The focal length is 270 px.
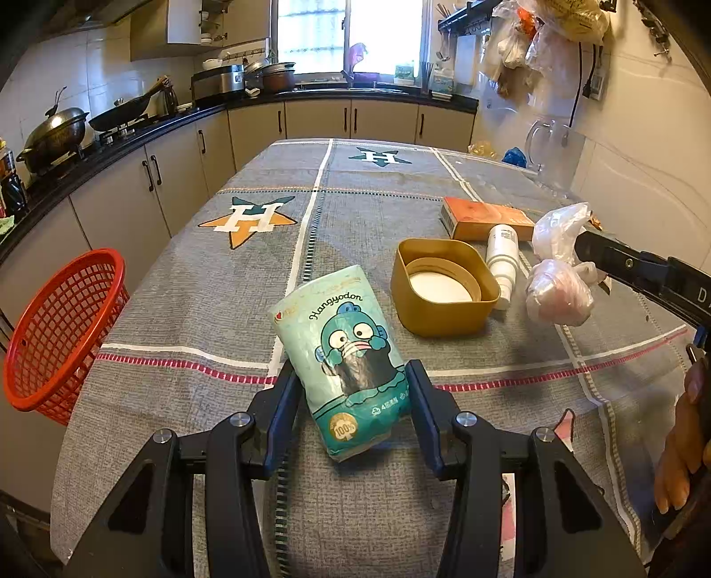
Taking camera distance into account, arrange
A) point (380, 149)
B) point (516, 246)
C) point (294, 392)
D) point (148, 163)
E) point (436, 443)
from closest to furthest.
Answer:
1. point (436, 443)
2. point (294, 392)
3. point (516, 246)
4. point (380, 149)
5. point (148, 163)

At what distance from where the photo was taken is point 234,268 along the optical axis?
7.86 inches

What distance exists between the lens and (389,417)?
0.306ft

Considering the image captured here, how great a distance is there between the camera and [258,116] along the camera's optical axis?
4.100 feet

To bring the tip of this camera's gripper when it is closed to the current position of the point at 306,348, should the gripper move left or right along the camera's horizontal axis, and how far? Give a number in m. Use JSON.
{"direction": "left", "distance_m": 0.019}

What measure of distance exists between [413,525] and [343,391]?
0.073m

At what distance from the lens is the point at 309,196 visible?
0.298 m

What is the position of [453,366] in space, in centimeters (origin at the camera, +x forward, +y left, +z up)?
(14.9, -5.9, -4.1)

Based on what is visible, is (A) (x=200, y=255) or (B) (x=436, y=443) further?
(A) (x=200, y=255)

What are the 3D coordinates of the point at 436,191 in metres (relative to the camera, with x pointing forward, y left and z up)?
(0.331, -0.109, 0.137)

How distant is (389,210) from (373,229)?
4.8 cm

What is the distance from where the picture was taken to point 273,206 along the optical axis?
275 mm

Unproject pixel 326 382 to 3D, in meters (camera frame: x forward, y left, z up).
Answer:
(0.099, 0.010, -0.033)

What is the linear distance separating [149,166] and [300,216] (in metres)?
0.945

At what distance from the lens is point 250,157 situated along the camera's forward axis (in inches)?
56.17

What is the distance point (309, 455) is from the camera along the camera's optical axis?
10.9 centimetres

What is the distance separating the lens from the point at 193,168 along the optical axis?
1034 mm

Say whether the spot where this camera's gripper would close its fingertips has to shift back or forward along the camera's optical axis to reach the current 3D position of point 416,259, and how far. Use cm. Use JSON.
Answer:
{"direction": "forward", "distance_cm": 6.4}

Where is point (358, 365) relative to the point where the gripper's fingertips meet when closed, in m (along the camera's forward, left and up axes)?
(-0.028, -0.002, 0.008)

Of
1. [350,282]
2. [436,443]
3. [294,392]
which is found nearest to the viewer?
[436,443]

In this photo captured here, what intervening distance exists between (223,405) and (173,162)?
120.2 centimetres

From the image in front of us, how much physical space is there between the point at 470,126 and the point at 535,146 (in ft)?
3.625

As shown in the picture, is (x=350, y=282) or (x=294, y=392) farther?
(x=350, y=282)

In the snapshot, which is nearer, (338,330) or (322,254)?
(338,330)

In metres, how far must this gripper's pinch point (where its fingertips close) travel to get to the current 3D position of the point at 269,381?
0.046

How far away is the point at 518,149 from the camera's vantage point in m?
0.785

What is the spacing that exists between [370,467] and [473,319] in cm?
10.5
